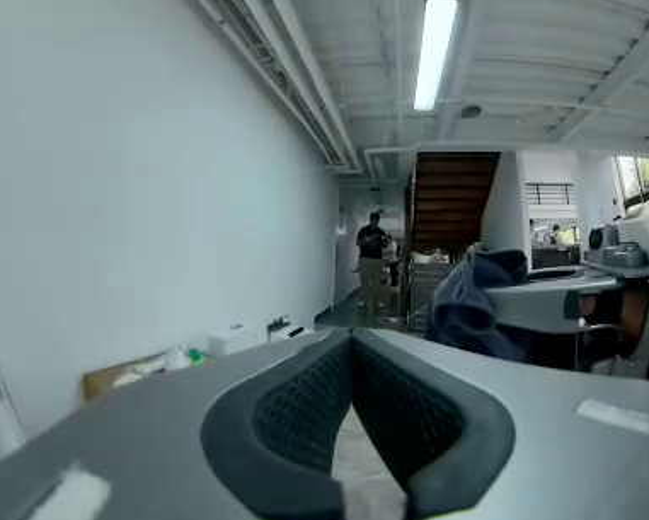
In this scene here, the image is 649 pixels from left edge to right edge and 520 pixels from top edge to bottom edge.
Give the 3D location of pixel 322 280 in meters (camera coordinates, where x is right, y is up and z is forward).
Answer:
(-0.025, -0.285, 3.595)

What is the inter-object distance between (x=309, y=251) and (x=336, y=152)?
4.449ft

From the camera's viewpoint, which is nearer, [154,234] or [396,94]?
[154,234]

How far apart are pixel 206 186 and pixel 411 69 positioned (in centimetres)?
198.1

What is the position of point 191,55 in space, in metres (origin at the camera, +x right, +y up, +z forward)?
(-0.782, 1.083, 1.065)

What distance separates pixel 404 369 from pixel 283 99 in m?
2.321

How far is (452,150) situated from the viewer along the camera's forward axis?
2.998 m

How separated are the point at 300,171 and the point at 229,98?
1.297 m

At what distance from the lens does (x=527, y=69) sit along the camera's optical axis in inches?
59.17

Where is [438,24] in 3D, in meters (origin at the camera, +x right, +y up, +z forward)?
(0.658, 1.357, 1.009)

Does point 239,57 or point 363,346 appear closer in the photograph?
point 363,346

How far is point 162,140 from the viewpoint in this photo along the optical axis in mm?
1063

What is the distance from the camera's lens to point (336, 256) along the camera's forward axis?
4250 mm

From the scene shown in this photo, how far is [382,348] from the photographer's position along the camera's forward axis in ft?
0.301

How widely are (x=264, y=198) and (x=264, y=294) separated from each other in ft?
2.602

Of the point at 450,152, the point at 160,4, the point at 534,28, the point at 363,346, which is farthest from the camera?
the point at 450,152

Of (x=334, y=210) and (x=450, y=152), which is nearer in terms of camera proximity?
(x=450, y=152)

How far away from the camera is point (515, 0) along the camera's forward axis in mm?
886

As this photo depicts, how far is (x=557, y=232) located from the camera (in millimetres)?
2802

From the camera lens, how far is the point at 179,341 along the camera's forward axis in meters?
1.320

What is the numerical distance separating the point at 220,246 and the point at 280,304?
3.297 feet

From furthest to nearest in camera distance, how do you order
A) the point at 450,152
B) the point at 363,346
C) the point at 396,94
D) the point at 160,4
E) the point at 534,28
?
the point at 450,152, the point at 396,94, the point at 534,28, the point at 160,4, the point at 363,346

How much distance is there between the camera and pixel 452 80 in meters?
1.736
